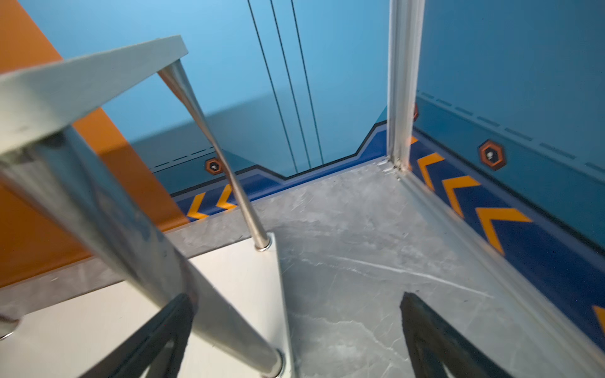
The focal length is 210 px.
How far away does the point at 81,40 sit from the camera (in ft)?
1.124

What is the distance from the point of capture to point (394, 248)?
36.7 cm

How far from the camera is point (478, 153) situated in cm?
35.0

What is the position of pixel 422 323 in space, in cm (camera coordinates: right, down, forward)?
(4.8, 4.9, 8.0)

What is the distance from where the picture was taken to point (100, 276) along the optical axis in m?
0.496

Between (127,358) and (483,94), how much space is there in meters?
0.444

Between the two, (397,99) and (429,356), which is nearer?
(429,356)

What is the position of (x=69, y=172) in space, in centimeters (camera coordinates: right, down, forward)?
(-8.0, -0.4, 7.4)

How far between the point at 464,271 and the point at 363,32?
426mm

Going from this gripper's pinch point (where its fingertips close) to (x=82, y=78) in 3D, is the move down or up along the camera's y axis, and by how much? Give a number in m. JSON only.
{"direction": "up", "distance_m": 0.086}

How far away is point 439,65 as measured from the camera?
14.59 inches

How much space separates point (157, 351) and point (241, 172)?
480 mm

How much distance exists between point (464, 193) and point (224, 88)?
504 mm

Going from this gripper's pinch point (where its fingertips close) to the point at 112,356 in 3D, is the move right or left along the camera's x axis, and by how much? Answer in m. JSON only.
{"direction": "left", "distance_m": 0.055}

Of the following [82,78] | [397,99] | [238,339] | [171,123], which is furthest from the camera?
[397,99]

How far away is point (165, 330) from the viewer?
0.253 feet

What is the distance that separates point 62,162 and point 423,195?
53.0cm

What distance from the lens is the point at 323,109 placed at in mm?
486

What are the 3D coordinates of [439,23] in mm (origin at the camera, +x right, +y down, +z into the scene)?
(233, -244, 344)

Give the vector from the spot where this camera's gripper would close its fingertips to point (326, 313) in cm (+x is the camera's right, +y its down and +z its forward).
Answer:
(4.6, 13.2, 22.5)

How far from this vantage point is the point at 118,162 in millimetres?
462

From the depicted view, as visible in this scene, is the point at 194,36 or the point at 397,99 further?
the point at 397,99

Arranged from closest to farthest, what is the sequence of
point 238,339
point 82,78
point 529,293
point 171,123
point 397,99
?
point 82,78
point 238,339
point 529,293
point 171,123
point 397,99

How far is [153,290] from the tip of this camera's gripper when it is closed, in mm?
73

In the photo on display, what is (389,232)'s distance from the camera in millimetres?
391

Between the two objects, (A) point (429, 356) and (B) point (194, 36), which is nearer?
(A) point (429, 356)

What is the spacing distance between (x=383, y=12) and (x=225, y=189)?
49.8 cm
